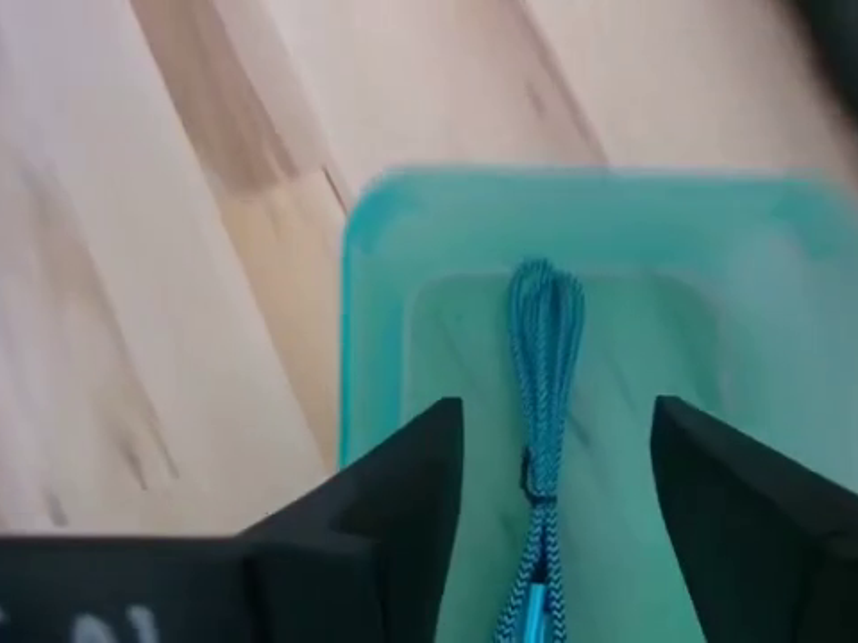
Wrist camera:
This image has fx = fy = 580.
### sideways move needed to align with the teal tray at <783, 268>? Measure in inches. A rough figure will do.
Right by 3 inches.

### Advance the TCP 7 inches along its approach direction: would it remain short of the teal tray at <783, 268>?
No.

